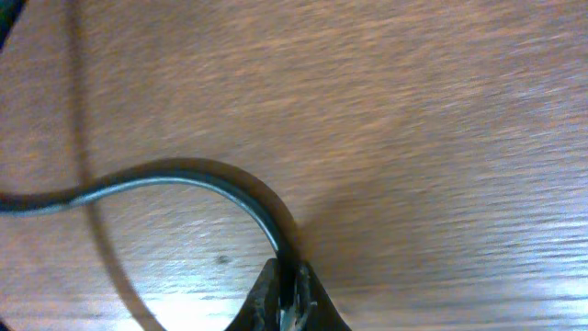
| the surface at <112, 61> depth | 10.9 cm |
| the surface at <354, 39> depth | 9.0 cm |
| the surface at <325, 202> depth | 9.6 cm |
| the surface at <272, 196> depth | 10.0 cm |
